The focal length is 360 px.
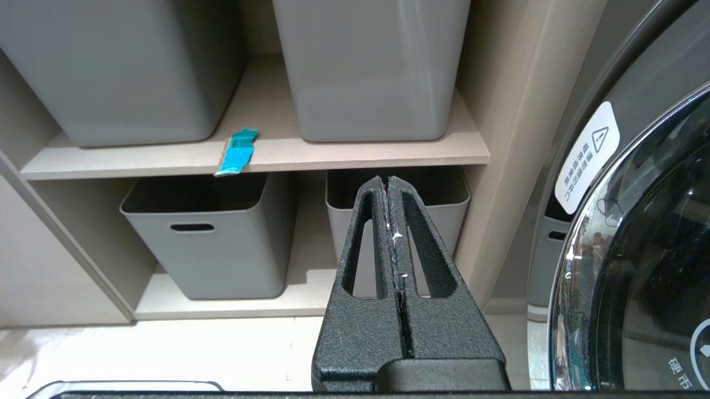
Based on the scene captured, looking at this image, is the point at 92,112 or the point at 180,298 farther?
the point at 180,298

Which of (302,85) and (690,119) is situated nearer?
(690,119)

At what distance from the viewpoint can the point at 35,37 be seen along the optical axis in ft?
1.485

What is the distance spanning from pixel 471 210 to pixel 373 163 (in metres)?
0.214

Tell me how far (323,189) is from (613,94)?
2.739 ft

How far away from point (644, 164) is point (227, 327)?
82.1 cm

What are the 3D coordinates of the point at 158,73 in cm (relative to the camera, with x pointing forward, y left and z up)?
(49.6, 27.4, 17.7)

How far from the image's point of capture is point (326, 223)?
0.977m

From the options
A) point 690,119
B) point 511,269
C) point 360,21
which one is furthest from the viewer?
point 511,269

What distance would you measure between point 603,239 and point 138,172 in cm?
60.4

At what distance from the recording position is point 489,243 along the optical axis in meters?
0.599

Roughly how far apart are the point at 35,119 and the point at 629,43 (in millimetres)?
782

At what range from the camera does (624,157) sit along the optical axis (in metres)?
0.263

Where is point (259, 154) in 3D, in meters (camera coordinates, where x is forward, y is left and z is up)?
(0.561, 0.150, 0.072)

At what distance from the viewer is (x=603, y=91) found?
292mm

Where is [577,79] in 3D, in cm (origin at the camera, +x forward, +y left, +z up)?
(38.7, -24.2, 13.2)

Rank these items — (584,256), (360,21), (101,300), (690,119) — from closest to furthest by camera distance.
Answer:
(690,119) < (584,256) < (360,21) < (101,300)

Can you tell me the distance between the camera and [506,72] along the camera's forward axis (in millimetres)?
470

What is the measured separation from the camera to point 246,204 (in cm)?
89.2

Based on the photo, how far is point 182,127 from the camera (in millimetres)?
562

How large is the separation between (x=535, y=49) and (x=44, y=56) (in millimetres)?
613

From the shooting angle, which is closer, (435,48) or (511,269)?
(435,48)

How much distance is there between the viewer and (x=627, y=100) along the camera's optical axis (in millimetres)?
262
